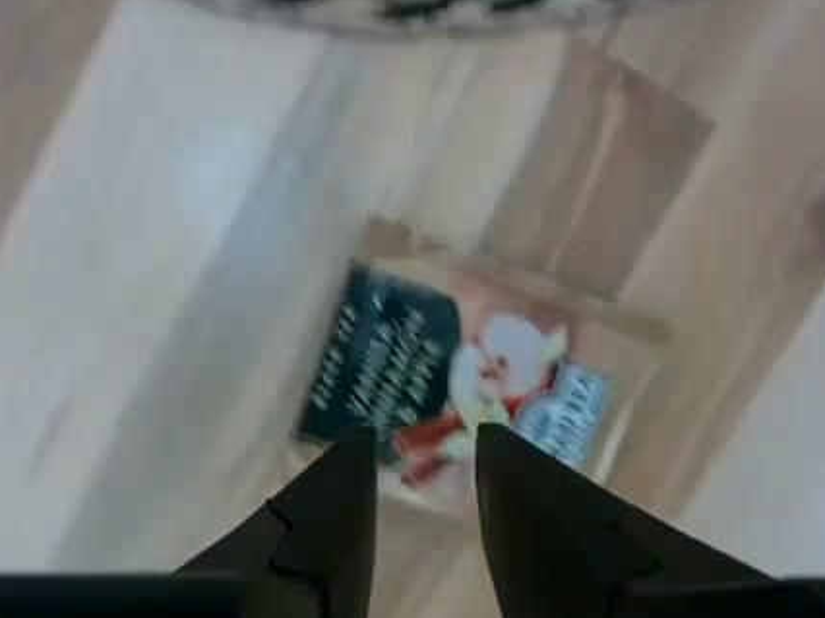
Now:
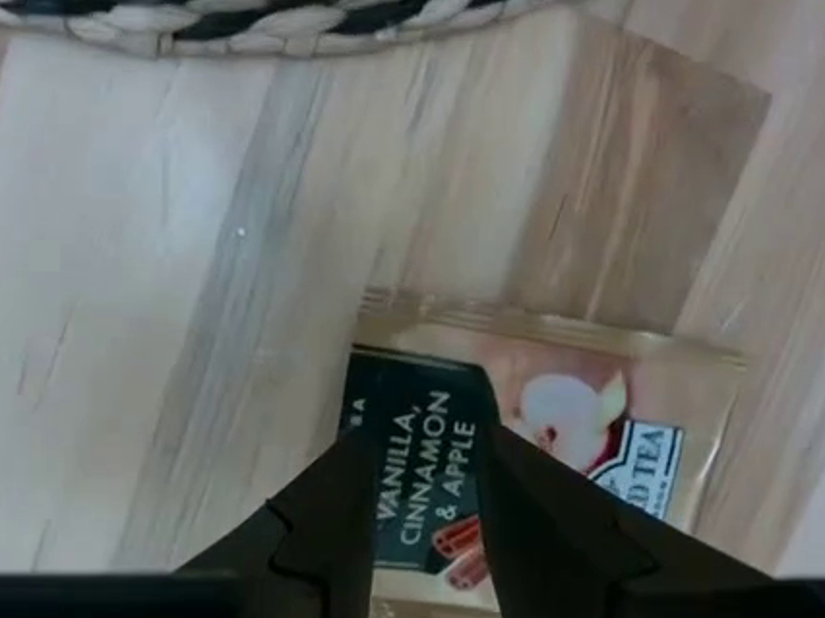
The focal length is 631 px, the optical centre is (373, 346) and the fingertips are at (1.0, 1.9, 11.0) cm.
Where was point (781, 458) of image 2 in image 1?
[694, 419]
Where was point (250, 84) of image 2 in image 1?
[304, 48]
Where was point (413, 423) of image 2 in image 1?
[391, 334]
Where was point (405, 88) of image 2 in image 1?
[426, 71]
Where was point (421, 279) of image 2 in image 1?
[415, 217]
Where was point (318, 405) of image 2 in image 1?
[318, 310]
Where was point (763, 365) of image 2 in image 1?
[686, 339]
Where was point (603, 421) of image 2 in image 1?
[545, 360]
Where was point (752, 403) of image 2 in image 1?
[673, 368]
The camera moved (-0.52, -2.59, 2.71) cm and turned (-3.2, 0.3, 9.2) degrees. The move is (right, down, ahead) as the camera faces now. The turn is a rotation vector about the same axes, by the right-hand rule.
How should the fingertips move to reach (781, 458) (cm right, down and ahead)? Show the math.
Match in image 1: (694, 419)
Lens distortion: small
With the camera's turn undone = (694, 419) rotated by (3.2, -0.3, -9.2) degrees = (694, 332)
Shift in y = 332 - 458 = -126 px
Pixels from centre = 332 - 346 = -14 px
Depth = (focal length × move down - pixels from centre × move ahead) / shift = (631 × (-2.59) - (-14) × 2.71) / (-126) = (-1634.29 - (-37.94)) / (-126) = -1596.35 / (-126) = 12.7 cm
Right of the camera ≈ 8.4 cm
Down from the camera ≈ 2.3 cm
Offset = (right, down, depth) - fingertips = (8.4, 2.3, 12.7) - (1.0, 1.9, 11.0) = (7.4, 0.4, 1.7) cm
Between the fingers? no
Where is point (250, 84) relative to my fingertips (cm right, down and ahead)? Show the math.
Match in image 1: (304, 48)
Lens distortion: small
With the camera's turn undone = (304, 48) rotated by (3.2, -0.3, -9.2) degrees = (248, 19)
Shift in y = 19 - 84 = -65 px
Pixels from centre = 19 - 346 = -327 px
Depth = (focal length × move down - pixels from centre × move ahead) / shift = (631 × (-2.59) - (-327) × 2.71) / (-65) = (-1634.29 - (-886.17)) / (-65) = -748.12 / (-65) = 11.5 cm
Right of the camera = (x - centre x) × depth / focal length = (250 - 373) × 11.5 / 631 = -2.2 cm
Down from the camera = (y - centre y) × depth / focal length = (84 - 346) × 11.5 / 631 = -4.8 cm
Offset = (right, down, depth) - fingertips = (-2.2, -4.8, 11.5) - (1.0, 1.9, 11.0) = (-3.2, -6.7, 0.5) cm
Between the fingers? no
